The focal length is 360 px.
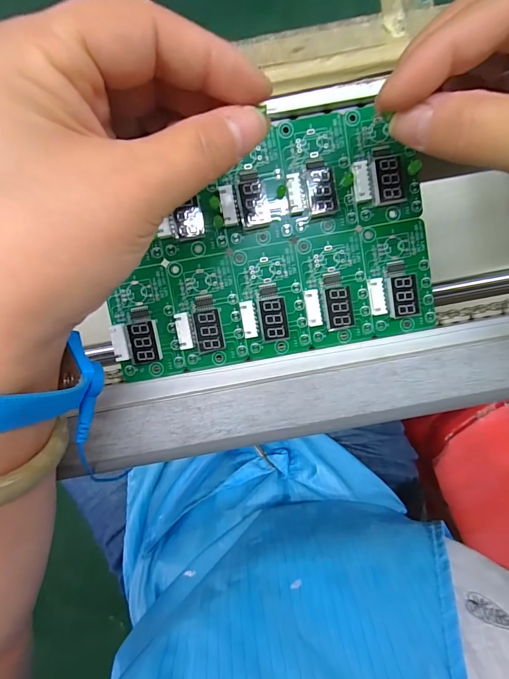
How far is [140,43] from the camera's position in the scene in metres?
0.106

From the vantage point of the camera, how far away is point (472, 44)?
0.113 m

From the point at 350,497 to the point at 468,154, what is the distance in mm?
285

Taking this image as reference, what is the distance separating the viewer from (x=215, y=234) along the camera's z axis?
20.3cm

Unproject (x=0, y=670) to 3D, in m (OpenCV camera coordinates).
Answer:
(-0.129, 0.168, 0.185)

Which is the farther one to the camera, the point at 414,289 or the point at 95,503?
the point at 95,503

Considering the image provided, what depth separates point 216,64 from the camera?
0.116 m

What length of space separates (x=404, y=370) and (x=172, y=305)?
0.134 m

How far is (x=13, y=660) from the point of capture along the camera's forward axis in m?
0.191

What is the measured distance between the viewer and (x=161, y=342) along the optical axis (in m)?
0.209

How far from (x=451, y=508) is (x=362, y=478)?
311mm

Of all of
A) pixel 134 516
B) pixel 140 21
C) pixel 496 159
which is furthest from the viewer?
pixel 134 516

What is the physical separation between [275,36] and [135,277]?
14.0 centimetres

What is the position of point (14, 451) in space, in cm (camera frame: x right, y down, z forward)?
(-9.1, 4.3, 13.8)

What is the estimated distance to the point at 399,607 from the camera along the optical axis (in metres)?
0.183

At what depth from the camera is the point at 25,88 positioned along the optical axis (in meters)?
0.095

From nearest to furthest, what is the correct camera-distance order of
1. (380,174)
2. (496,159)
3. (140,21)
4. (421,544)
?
(140,21)
(496,159)
(380,174)
(421,544)

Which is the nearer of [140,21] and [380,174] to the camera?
[140,21]

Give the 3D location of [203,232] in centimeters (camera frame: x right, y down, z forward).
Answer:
(-2.8, -5.9, 20.2)

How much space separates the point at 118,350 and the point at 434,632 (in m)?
0.210

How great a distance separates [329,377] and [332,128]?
5.34 inches

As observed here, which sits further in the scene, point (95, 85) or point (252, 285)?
point (252, 285)

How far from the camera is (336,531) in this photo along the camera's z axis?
0.238 m
